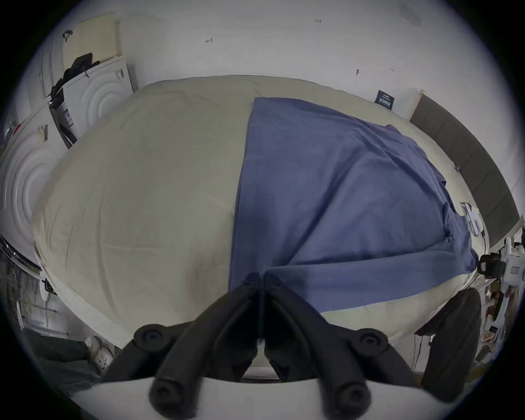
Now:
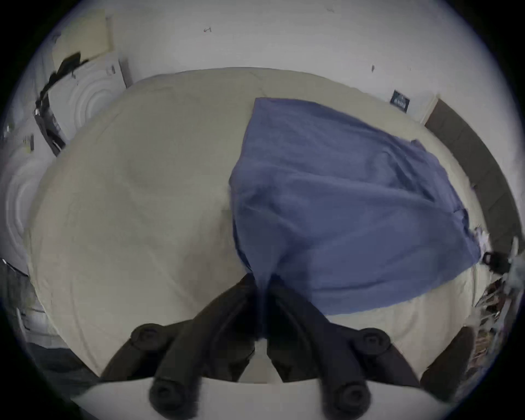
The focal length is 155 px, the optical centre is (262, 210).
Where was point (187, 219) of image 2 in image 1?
[213, 160]
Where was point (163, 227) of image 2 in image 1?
[195, 165]
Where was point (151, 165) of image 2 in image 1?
[182, 136]
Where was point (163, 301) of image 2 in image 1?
[192, 206]
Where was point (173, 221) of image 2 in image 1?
[203, 161]
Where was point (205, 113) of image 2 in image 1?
[217, 108]
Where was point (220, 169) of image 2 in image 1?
[233, 137]
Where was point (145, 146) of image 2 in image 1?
[174, 127]
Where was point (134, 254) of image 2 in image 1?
[171, 182]
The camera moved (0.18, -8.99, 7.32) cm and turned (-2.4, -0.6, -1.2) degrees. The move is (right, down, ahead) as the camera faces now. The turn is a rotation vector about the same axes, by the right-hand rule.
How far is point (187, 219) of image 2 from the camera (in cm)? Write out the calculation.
Match in image 1: (213, 160)
Lens distortion: too large to triangulate
Depth by eye ≈ 13.1 cm
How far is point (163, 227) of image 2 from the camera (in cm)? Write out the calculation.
Match in image 1: (195, 165)
Lens distortion: too large to triangulate
Depth by eye ≈ 12.6 cm
